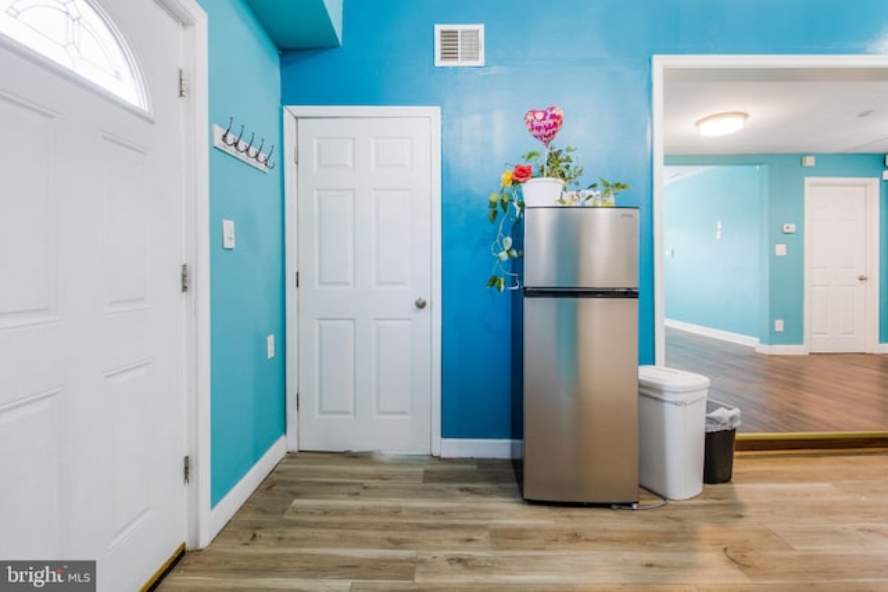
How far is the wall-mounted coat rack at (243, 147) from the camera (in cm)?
209.2
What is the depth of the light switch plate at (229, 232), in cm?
196.1
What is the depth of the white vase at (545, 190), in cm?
213.7
